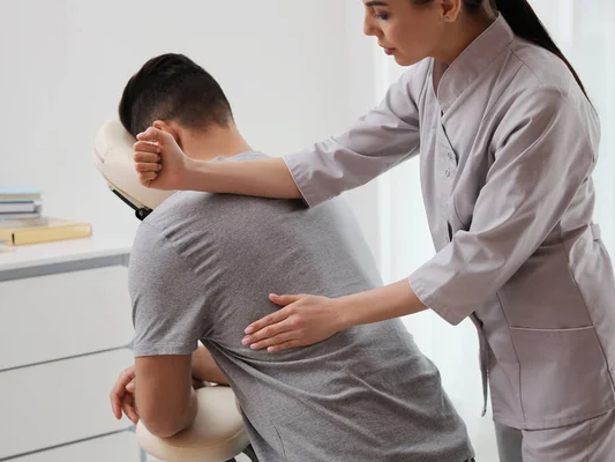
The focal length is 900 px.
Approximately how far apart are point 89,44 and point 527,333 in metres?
1.99

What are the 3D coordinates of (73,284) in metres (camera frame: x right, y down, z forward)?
(-0.61, 0.14, 2.33)

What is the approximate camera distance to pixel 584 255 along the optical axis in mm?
1258

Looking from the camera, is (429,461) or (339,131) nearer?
(429,461)

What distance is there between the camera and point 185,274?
1.30m

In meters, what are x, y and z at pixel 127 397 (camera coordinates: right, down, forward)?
(-0.32, 0.30, 1.60)

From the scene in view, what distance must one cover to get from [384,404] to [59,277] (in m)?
1.23

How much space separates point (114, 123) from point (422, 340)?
178 centimetres

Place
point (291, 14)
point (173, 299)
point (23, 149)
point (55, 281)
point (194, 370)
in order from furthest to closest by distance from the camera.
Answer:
point (291, 14)
point (23, 149)
point (55, 281)
point (194, 370)
point (173, 299)

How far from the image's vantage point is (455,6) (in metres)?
1.20

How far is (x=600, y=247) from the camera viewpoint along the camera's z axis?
1.31 metres

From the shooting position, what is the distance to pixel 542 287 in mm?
1250

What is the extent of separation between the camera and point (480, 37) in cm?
127

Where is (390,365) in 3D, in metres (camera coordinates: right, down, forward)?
(0.13, 0.21, 1.38)

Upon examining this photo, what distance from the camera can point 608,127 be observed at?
90.4 inches

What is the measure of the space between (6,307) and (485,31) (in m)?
1.48

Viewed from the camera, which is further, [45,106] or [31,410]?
[45,106]

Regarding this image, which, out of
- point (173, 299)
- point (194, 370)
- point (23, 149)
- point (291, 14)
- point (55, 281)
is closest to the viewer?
point (173, 299)

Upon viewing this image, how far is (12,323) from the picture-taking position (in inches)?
89.1

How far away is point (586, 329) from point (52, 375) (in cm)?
153

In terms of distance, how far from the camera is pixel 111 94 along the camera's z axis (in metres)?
2.88

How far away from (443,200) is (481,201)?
128 millimetres

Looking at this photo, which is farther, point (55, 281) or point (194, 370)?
point (55, 281)
